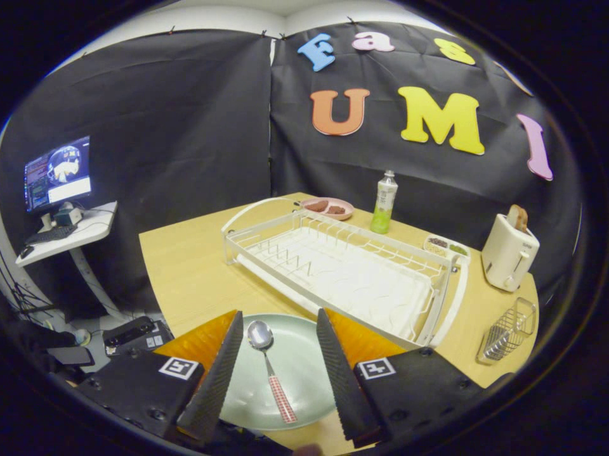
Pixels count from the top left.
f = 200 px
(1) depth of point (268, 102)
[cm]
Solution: 86.7 centimeters
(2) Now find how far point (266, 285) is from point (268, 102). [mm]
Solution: 1026 millimeters
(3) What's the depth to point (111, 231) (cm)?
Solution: 58.7 centimeters
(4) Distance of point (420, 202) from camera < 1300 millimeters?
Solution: yes
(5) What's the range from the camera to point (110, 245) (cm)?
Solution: 59.7 centimeters
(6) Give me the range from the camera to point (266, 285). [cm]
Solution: 36.5 centimeters
